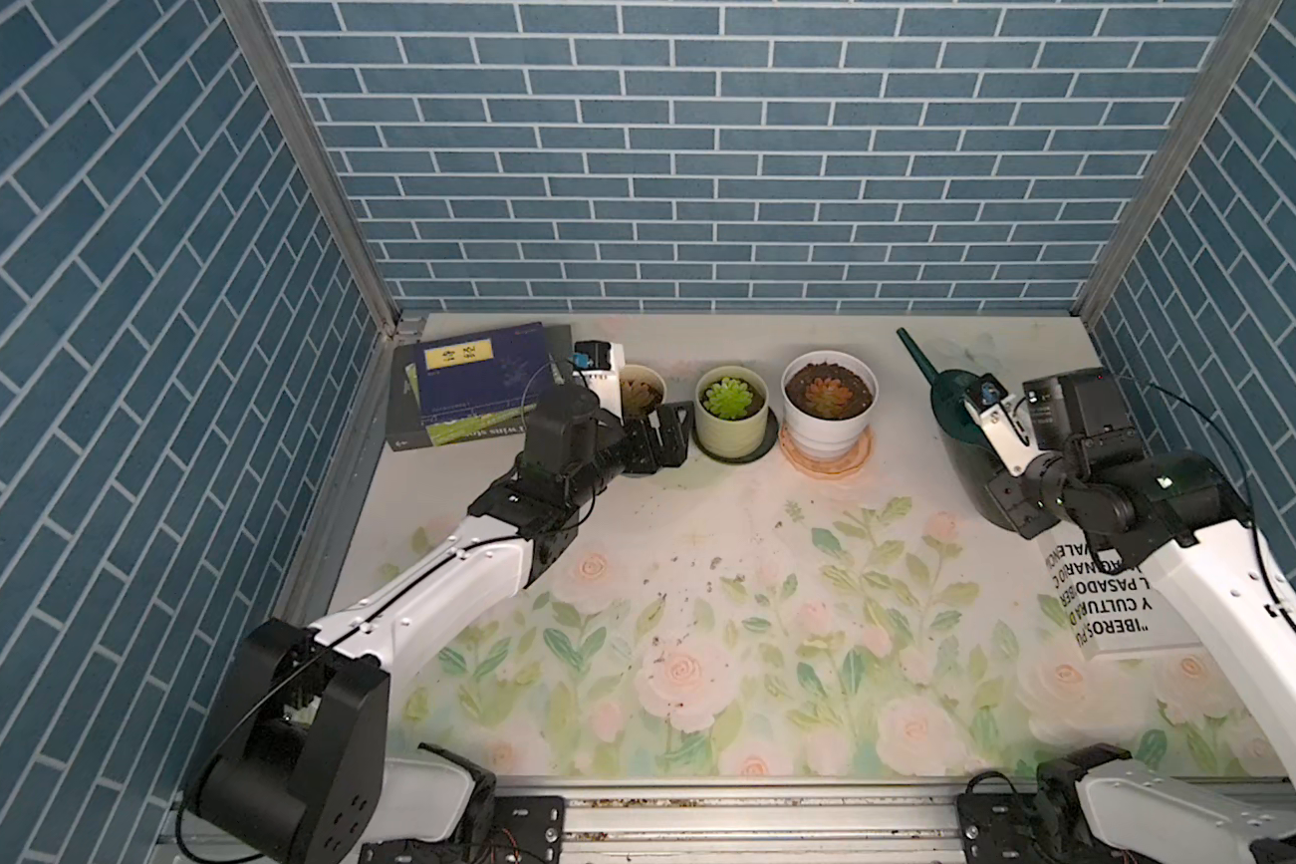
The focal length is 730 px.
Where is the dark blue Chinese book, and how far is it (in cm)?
(464, 376), 105.0 cm
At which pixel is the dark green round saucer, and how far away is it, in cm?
(771, 438), 106.1 cm
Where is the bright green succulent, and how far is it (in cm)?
(729, 397), 100.7 cm
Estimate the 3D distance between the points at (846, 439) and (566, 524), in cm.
46.5
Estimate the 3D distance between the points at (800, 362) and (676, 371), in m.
0.223
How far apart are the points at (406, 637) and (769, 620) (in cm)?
52.3
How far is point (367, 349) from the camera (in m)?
1.227
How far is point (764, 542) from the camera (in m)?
0.970
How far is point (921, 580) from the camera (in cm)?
93.9
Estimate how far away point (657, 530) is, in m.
0.984
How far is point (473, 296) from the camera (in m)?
1.244
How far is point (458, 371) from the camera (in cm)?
105.3
